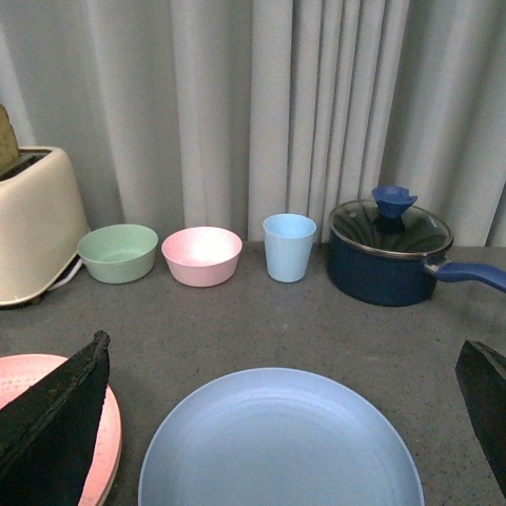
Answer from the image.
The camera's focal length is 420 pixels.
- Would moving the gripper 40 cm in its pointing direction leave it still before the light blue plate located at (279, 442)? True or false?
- false
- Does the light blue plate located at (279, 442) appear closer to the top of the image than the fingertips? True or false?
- false
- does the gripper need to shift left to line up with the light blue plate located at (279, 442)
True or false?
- false
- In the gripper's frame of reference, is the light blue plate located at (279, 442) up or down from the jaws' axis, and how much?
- 26.7 cm down
